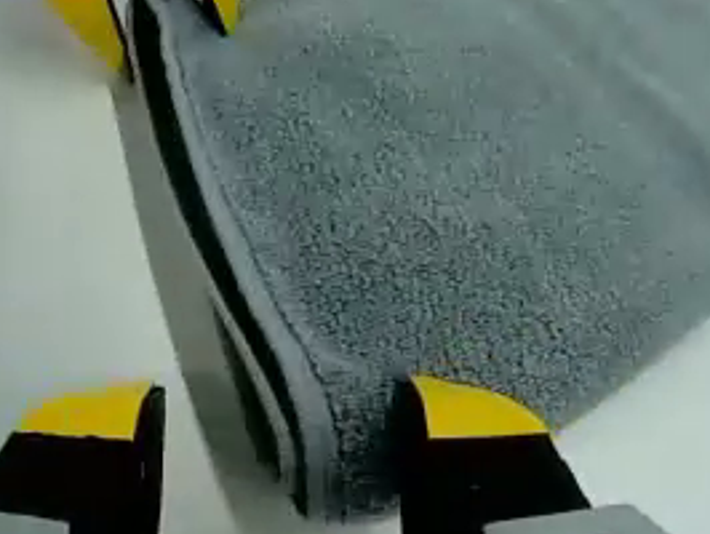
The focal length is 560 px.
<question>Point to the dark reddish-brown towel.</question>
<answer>can't see any dark reddish-brown towel</answer>
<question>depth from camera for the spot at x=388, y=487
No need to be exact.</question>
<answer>12cm</answer>
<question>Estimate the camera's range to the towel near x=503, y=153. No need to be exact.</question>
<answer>17cm</answer>
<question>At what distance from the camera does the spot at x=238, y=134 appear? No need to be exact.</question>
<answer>16cm</answer>
